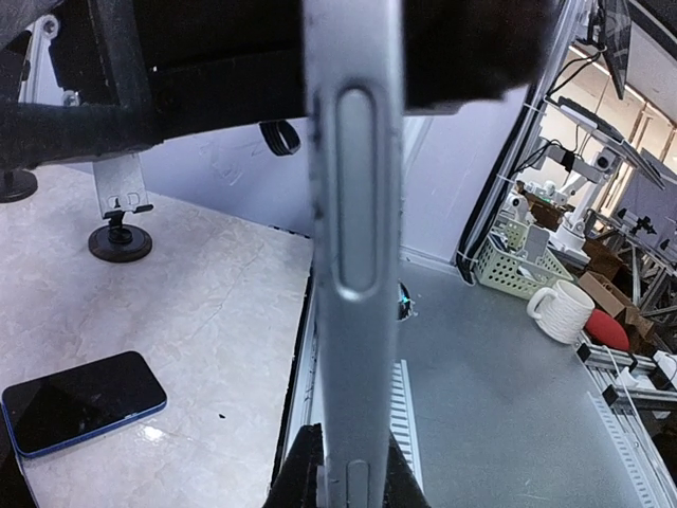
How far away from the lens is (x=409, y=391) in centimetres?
40.0

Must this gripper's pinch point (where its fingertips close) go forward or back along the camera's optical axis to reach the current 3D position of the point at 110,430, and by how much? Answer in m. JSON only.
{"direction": "forward", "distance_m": 0.148}

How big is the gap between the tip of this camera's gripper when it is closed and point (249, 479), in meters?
0.22

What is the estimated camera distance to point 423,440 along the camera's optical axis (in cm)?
34.1

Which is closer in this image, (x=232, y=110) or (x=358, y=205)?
(x=358, y=205)

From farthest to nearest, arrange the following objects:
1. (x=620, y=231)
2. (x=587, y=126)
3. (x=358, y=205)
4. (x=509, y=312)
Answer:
(x=620, y=231) → (x=509, y=312) → (x=587, y=126) → (x=358, y=205)

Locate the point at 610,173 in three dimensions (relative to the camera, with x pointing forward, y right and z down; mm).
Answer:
(648, 586, -176)

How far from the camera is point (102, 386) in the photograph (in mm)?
268

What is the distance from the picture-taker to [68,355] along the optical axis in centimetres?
28.4

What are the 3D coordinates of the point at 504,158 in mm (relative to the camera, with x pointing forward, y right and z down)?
(638, 307, -180)

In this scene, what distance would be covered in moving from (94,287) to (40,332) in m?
0.10

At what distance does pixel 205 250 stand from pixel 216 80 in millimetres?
455

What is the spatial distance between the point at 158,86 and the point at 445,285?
2.057 feet

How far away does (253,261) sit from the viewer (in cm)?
53.4

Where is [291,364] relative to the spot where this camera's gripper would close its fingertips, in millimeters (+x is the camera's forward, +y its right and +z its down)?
(291, -53, 66)

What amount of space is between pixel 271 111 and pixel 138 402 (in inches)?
11.12

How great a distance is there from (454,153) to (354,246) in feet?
2.21

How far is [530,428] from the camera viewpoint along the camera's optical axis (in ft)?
1.28

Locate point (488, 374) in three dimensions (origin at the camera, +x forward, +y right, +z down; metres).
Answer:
(0.466, 0.203, 0.163)

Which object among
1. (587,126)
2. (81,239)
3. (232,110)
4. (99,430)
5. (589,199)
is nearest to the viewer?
(232,110)

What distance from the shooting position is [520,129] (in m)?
0.60

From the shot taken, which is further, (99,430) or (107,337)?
(107,337)

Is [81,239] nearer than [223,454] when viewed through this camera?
No

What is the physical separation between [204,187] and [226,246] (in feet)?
0.70

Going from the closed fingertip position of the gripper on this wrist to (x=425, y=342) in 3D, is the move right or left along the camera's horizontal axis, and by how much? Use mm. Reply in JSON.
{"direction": "right", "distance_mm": 115}

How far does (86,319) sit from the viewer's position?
0.33 m

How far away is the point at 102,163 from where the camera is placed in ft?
1.31
